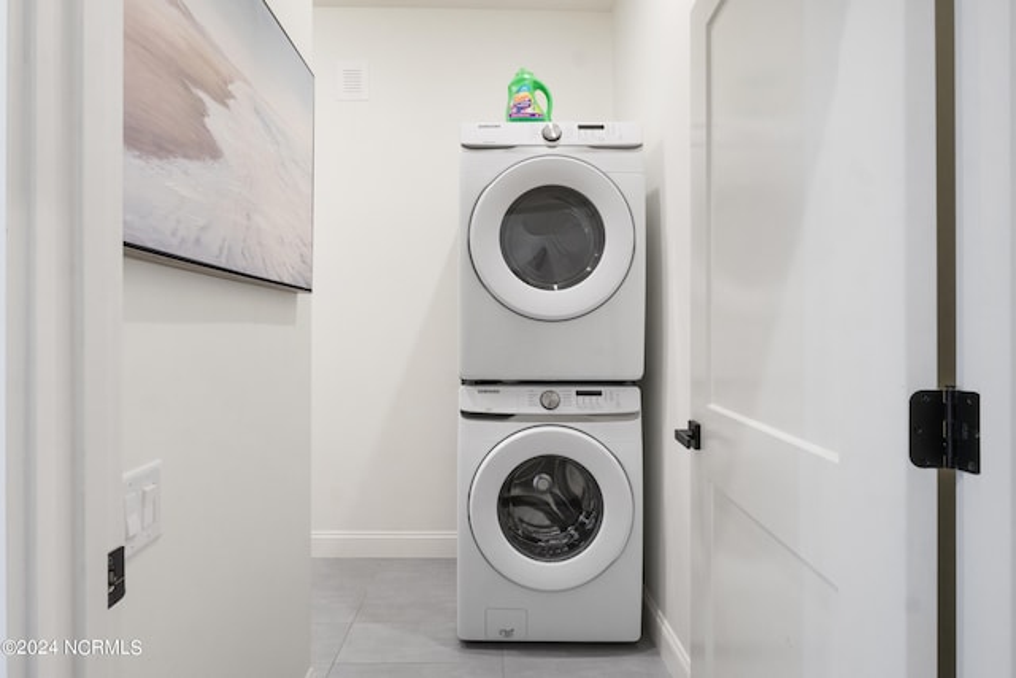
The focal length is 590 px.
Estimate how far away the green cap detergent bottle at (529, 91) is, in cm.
215.6
